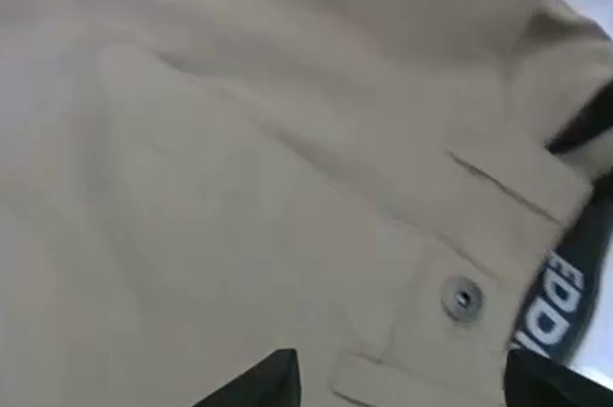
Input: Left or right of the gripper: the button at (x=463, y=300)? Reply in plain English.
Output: The side of the gripper that the button at (x=463, y=300) is on is the right.
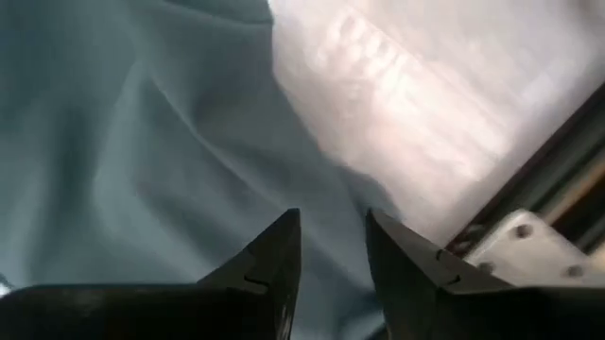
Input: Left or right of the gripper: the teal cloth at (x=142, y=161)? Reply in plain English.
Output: The side of the gripper that the teal cloth at (x=142, y=161) is on is the left.
